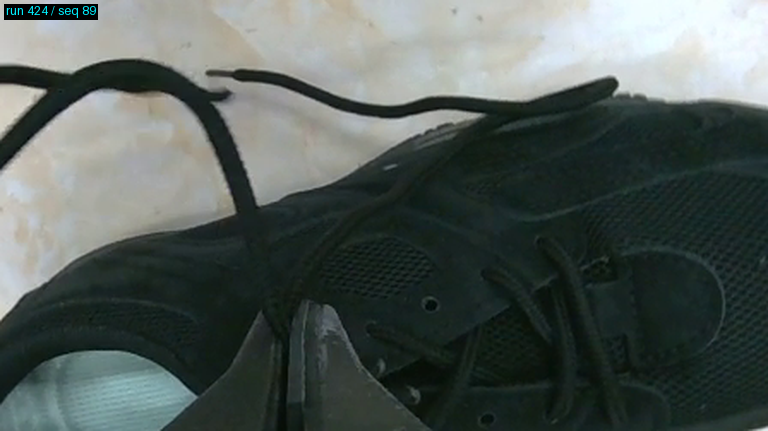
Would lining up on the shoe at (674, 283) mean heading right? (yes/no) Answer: Yes.
